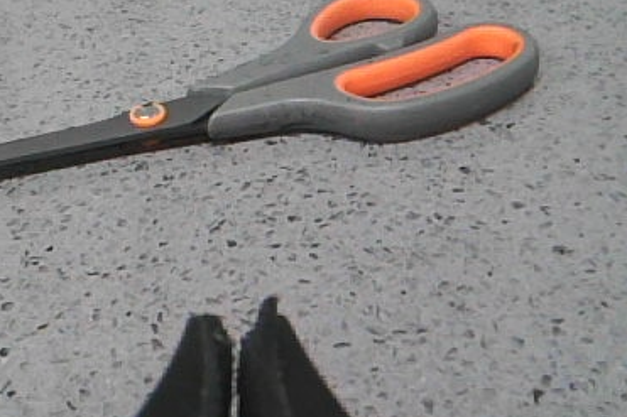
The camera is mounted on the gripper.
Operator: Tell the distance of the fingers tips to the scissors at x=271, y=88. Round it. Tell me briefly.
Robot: The distance separating the scissors at x=271, y=88 from the fingertips is 0.13 m.
